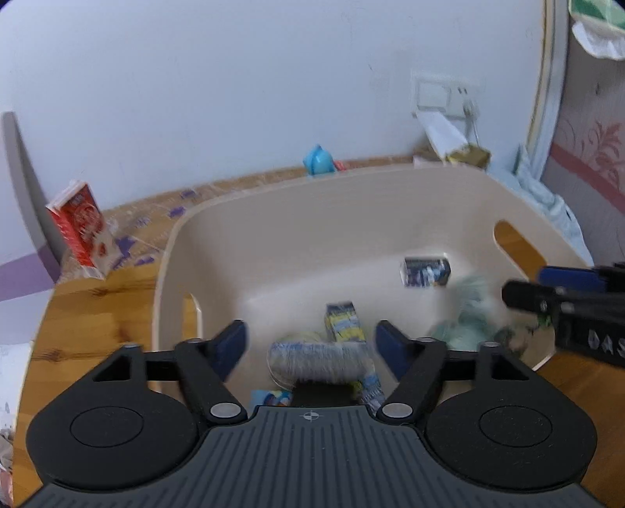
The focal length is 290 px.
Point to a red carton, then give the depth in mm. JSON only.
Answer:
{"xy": [80, 231], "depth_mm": 277}

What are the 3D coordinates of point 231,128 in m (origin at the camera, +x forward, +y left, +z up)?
(0.452, 0.140, 0.219)

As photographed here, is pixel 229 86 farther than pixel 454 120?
No

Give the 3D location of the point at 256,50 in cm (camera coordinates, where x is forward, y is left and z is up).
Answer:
(37.1, 9.0, 32.6)

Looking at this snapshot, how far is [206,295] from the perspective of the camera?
0.758ft

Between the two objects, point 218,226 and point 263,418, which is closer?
point 263,418

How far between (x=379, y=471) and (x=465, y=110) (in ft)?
2.127

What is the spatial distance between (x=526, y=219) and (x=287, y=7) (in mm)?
442

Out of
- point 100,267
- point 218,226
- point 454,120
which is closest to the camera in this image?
point 218,226

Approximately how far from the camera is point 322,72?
419mm

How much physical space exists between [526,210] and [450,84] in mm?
397

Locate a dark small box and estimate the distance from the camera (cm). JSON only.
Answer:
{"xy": [426, 272], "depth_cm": 28.3}

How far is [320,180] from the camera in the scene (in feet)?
0.784

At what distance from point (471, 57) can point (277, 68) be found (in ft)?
1.290

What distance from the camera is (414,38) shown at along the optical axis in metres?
0.392

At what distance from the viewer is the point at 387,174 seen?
25.1 centimetres

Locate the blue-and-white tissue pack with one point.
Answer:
(320, 362)

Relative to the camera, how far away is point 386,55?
0.410 metres

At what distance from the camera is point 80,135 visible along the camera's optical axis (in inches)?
14.51

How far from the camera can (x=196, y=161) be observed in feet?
1.557

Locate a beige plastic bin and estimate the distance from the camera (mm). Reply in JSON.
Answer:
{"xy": [274, 219], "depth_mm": 249}

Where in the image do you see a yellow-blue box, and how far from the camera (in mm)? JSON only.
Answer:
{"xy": [344, 324], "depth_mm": 240}
